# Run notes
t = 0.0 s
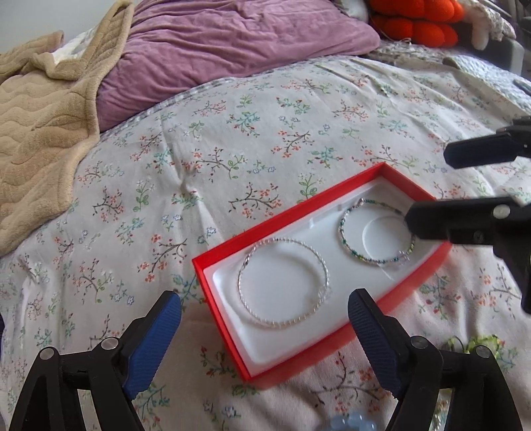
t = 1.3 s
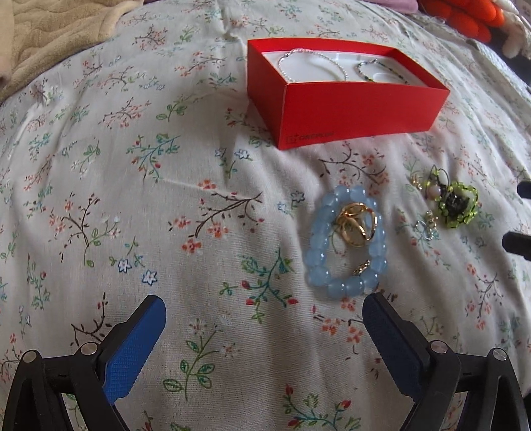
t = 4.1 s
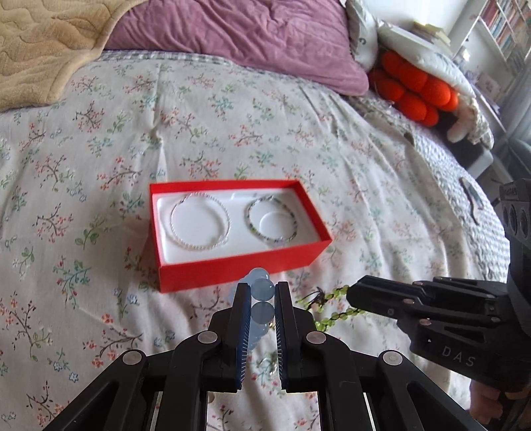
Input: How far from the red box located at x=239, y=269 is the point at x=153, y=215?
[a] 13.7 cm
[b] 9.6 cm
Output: [b] 9.6 cm
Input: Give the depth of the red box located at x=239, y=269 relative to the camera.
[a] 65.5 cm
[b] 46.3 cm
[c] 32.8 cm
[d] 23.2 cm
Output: [d] 23.2 cm
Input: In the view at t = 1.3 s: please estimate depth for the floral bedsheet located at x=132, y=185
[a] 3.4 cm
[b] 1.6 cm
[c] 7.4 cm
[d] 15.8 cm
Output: [d] 15.8 cm
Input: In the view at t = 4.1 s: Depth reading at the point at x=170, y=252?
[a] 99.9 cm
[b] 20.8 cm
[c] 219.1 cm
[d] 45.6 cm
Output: [b] 20.8 cm
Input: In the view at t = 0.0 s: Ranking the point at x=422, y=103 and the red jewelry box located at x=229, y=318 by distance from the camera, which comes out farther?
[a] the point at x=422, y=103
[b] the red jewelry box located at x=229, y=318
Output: [a] the point at x=422, y=103
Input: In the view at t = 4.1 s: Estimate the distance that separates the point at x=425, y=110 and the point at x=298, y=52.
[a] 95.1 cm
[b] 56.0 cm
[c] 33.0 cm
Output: [b] 56.0 cm
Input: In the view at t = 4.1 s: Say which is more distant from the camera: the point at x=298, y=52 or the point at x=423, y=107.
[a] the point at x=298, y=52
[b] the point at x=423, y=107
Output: [b] the point at x=423, y=107
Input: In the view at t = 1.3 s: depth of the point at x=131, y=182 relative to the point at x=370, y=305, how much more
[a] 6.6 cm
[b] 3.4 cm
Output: [a] 6.6 cm
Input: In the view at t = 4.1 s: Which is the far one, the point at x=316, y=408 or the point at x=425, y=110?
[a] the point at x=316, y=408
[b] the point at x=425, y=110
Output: [b] the point at x=425, y=110
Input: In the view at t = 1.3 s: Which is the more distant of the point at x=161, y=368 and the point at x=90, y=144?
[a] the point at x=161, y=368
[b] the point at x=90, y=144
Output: [b] the point at x=90, y=144
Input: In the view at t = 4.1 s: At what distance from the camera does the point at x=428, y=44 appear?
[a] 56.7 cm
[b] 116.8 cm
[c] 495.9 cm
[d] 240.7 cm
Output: [a] 56.7 cm
